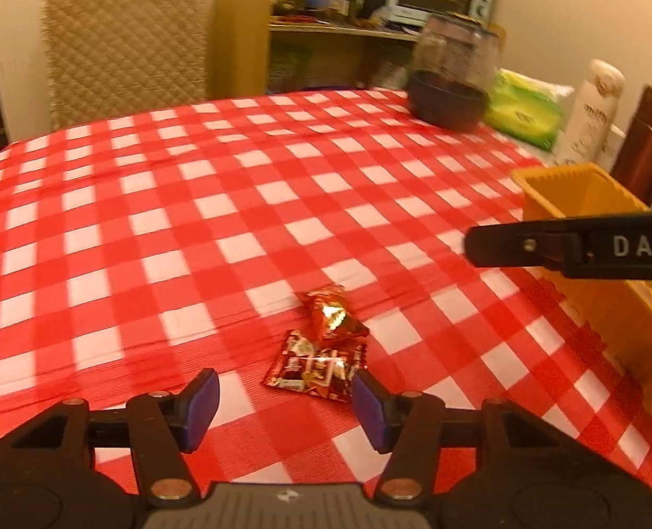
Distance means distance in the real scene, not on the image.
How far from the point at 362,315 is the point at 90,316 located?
0.546 feet

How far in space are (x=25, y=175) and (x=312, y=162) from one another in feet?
0.978

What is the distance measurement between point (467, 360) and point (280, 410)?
0.117 m

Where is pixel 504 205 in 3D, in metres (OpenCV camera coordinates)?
(0.186, -0.062, 0.376)

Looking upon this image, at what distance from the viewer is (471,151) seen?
1.544 feet

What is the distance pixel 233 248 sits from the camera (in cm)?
26.8

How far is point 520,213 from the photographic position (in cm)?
37.1

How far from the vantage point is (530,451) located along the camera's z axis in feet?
0.217

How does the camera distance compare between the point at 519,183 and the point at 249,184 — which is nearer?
the point at 519,183

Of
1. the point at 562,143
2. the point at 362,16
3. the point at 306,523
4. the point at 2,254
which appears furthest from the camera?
the point at 362,16

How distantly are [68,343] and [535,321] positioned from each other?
1.022ft

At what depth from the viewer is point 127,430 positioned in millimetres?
81

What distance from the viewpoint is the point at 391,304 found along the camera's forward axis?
24.9 cm

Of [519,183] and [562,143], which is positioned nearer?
[519,183]

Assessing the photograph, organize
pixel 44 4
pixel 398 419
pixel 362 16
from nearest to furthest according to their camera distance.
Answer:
pixel 398 419 → pixel 44 4 → pixel 362 16

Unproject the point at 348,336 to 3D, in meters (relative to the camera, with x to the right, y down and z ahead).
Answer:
(0.012, 0.039, 0.210)

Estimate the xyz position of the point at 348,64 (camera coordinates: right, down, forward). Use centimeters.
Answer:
(10.0, -75.8, 135.8)

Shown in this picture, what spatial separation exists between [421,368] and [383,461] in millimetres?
63

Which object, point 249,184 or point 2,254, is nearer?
point 2,254

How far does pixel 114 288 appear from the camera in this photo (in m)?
0.222

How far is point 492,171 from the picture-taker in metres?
0.438

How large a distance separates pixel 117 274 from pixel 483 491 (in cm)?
24.3

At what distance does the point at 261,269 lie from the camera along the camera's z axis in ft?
0.840
